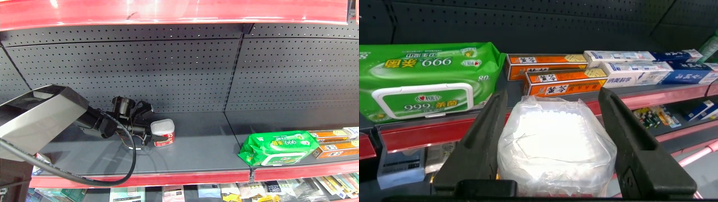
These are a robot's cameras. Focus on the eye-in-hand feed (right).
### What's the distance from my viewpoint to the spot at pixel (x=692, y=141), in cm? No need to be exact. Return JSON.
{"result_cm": 135}

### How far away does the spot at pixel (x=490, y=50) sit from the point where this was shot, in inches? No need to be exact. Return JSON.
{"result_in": 11}

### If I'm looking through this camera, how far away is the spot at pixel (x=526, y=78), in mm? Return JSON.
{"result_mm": 352}

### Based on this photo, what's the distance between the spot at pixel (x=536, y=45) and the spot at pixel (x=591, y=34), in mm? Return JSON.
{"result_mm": 223}

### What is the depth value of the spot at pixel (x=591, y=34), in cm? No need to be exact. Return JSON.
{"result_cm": 64}

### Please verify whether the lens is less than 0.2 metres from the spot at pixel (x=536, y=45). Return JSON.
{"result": false}

